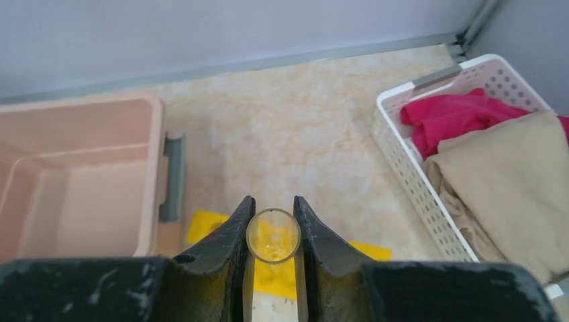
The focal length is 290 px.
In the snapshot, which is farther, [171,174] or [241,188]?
[241,188]

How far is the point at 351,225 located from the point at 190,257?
14.55 inches

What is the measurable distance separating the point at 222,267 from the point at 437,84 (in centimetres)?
45.3

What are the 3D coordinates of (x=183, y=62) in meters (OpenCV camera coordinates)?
(-0.192, -0.192, 0.549)

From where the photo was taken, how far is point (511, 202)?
0.32 meters

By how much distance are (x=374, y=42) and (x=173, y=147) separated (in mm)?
433

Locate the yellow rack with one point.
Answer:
(209, 226)

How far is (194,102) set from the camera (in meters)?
0.52

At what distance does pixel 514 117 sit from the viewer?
378mm

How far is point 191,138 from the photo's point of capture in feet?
1.59

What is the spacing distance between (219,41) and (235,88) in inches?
3.51

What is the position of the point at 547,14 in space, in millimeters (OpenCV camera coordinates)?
(380, -215, 417)

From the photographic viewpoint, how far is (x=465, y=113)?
384 millimetres

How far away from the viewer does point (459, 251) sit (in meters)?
0.34

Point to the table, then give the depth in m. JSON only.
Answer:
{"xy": [295, 154], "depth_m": 0.466}

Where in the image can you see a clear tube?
(273,238)

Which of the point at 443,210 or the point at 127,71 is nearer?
the point at 443,210

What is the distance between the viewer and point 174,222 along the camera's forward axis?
311 mm

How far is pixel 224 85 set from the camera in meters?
0.53

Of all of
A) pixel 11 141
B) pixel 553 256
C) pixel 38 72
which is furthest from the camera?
pixel 38 72

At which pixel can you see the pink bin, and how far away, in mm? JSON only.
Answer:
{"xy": [154, 149], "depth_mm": 319}
